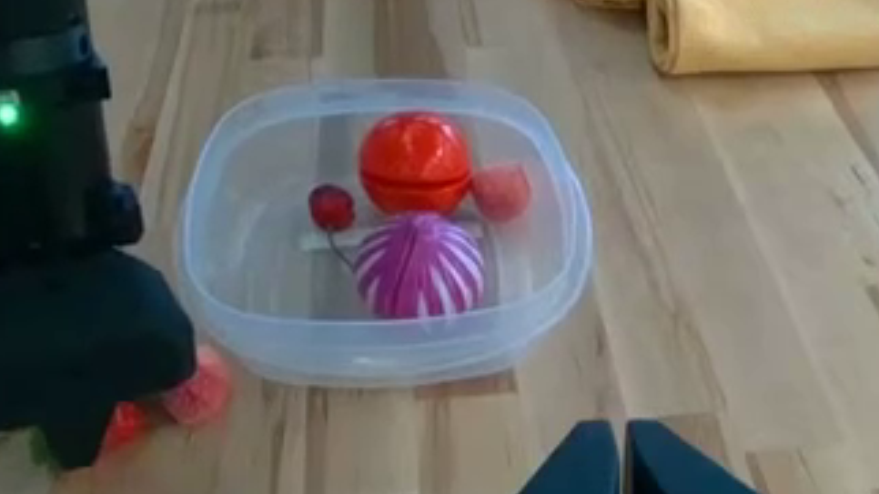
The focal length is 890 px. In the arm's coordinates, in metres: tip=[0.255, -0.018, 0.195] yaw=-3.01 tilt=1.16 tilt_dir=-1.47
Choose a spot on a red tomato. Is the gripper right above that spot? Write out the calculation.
Red tomato: pixel (413, 159)
Going straight down, the gripper lands: below the image
Offset right in the image ≈ -0.063 m
Offset up in the image ≈ 0.281 m
Image right, in the arm's axes = (cos(yaw), sin(yaw)) = (cos(-3.01), sin(-3.01)) = (-0.991, -0.131)
Image up, in the arm's axes = (-sin(yaw), cos(yaw)) = (0.131, -0.991)
Move = offset right × image right + offset up × image up = -0.063 × (-0.991, -0.131) + 0.281 × (0.131, -0.991) = (0.099, -0.270) m
New position = tip + move = (0.255, -0.018) + (0.099, -0.270) = (0.354, -0.288) m
Distance to move = √(0.099² + (-0.270)²) = 0.288 m
Lined up (within 0.02 m)? 0.288 ≥ 0.02, so no
